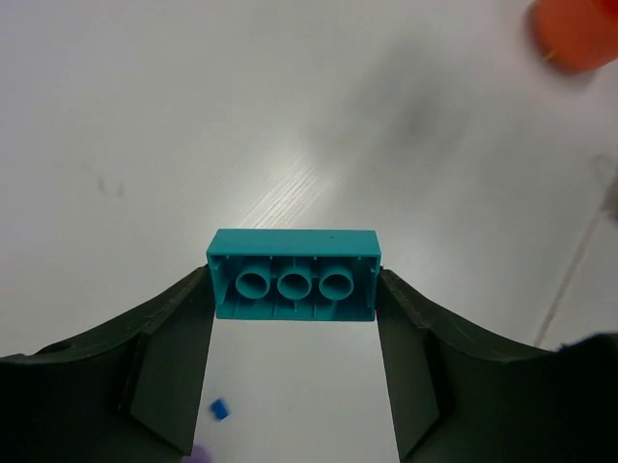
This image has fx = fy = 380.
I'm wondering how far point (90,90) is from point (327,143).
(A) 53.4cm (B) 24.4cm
B
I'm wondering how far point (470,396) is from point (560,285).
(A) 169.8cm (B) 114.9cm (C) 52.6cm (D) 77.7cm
C
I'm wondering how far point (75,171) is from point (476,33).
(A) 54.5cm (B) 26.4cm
A
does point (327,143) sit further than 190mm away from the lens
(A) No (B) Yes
B
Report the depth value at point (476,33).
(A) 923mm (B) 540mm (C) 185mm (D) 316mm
B
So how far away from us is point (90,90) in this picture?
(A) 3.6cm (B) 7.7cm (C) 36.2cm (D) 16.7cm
C
